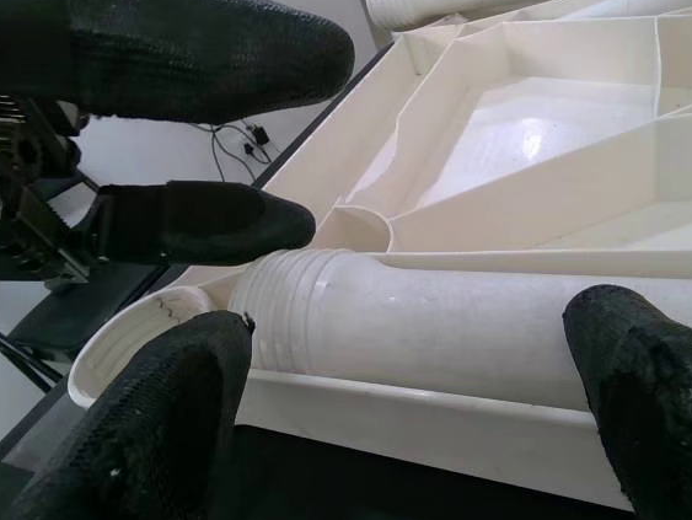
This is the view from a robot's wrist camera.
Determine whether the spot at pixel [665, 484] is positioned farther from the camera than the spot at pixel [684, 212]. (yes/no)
no
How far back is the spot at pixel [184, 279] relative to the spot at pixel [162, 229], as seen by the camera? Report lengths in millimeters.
~65 millimetres
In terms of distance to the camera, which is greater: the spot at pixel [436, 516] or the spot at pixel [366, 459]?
the spot at pixel [366, 459]
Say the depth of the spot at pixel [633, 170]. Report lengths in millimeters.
~169 millimetres
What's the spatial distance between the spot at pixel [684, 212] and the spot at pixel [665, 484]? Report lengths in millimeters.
~132 millimetres
